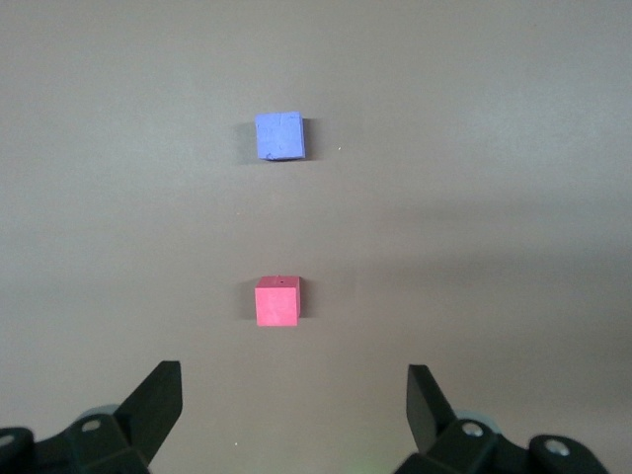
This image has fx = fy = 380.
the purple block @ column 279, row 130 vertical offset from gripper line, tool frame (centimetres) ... up: 17.9
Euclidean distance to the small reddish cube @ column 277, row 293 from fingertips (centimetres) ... 39.4
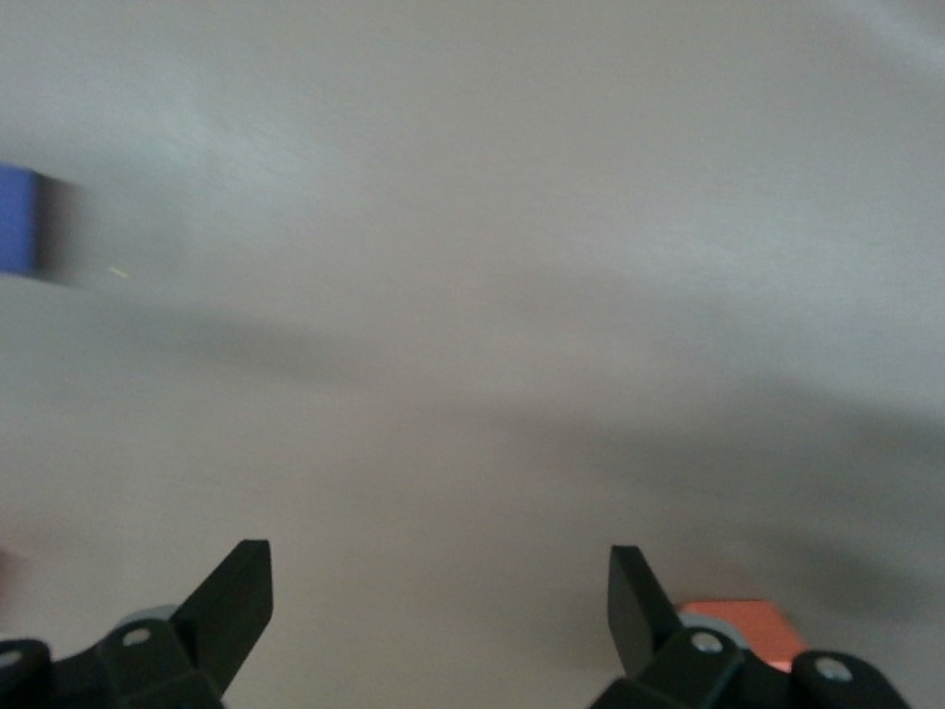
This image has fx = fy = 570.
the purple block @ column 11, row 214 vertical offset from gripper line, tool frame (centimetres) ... up: 13.0
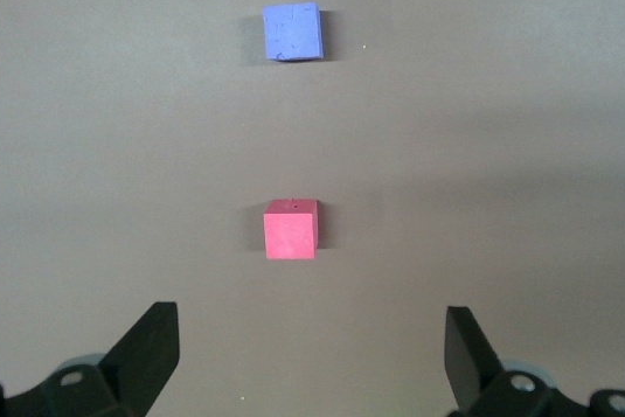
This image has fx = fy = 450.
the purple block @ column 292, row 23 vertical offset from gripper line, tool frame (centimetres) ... up: 18.4
